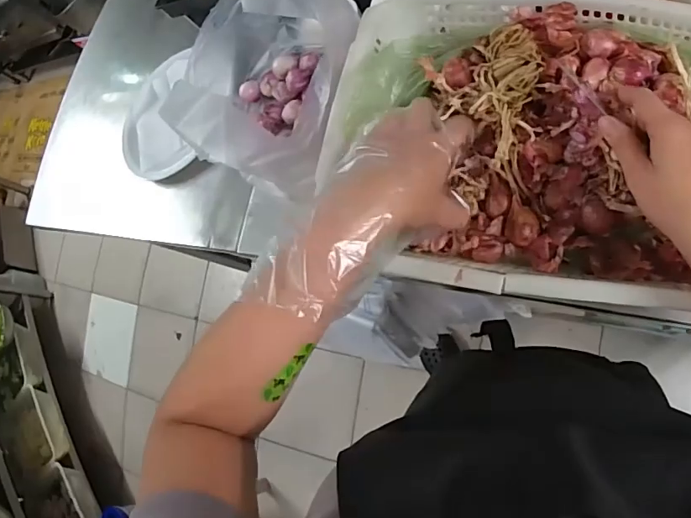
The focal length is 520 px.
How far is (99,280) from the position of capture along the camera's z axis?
183.0cm

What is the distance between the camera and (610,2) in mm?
370

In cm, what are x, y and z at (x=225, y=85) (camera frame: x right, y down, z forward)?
(-14.2, -19.3, 54.7)

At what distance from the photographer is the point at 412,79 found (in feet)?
1.430

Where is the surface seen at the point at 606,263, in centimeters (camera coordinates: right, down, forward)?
(19.2, 0.1, 34.8)

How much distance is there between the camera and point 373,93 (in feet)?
1.303

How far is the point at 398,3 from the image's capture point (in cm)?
43.1

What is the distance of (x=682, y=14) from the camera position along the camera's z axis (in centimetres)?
34.1

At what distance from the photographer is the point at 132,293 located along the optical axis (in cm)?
174.9

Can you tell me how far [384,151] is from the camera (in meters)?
0.353

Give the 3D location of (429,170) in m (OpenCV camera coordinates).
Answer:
(0.057, -0.062, 0.353)

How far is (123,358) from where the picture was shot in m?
1.715
